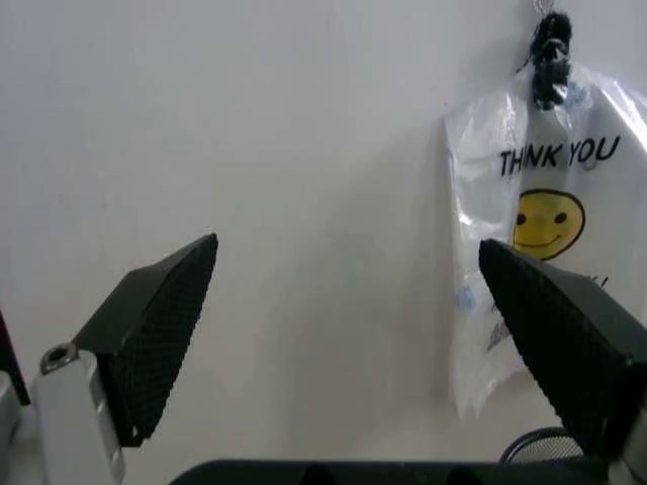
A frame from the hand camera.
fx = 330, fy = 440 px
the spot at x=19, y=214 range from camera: 17.8 in
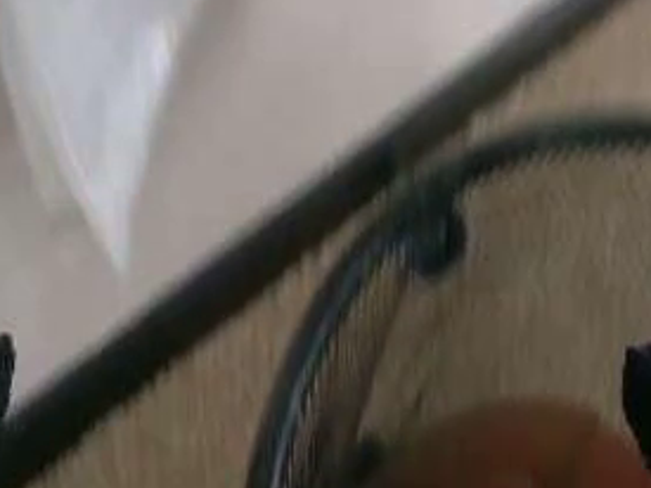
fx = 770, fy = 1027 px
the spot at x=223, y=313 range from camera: 19.1 in
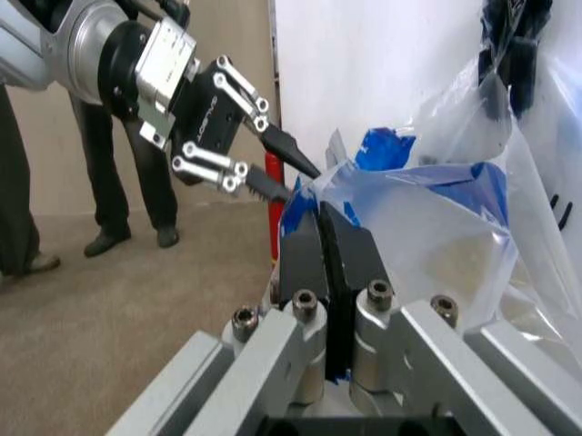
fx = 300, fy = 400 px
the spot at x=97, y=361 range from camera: 36.0 in
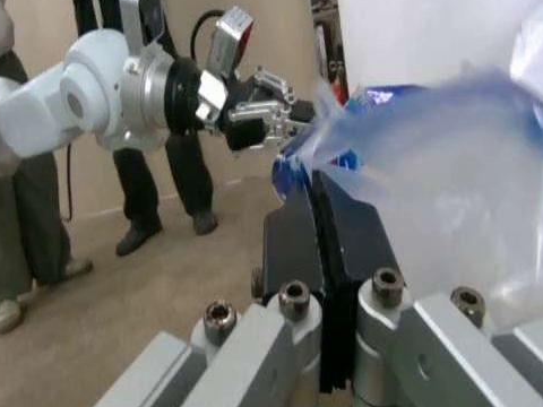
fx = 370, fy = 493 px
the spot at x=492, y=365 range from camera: 2.5 in
